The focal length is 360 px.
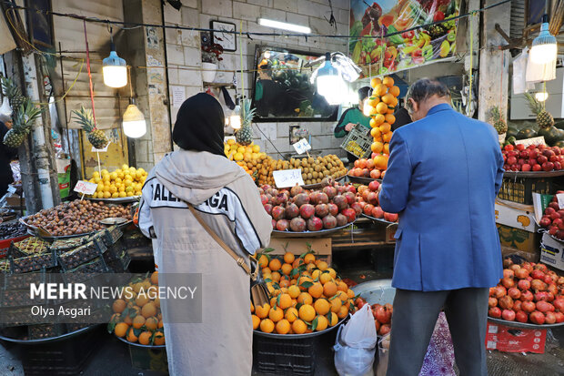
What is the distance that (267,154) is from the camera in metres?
8.02

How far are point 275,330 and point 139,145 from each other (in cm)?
479

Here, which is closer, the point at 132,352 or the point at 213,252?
the point at 213,252

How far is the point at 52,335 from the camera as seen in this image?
2529 mm

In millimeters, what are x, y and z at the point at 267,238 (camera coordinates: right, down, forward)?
(-73, 263, 1854)

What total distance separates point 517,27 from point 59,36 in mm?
7064

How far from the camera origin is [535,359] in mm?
2789

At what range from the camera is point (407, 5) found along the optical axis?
6.68m

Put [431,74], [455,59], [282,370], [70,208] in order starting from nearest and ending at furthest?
[282,370] → [70,208] → [455,59] → [431,74]

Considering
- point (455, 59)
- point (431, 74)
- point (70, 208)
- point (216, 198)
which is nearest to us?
point (216, 198)

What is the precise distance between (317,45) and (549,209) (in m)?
6.29

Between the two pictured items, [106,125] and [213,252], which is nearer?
[213,252]

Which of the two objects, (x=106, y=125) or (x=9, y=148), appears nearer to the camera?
(x=9, y=148)

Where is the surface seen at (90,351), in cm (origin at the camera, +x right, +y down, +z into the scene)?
(-156, 133, 293)

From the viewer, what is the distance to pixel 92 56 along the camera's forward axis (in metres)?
5.76

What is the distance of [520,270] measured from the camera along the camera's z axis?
2963 millimetres

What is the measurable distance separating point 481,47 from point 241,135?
3.98 metres

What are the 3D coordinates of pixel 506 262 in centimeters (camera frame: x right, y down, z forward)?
(199, 66, 319)

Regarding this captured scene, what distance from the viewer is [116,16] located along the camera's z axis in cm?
591

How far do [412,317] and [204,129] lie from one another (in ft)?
4.63

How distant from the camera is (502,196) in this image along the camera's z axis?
15.0 feet

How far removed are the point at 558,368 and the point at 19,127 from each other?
5.60 m

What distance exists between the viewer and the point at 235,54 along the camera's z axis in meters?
7.18
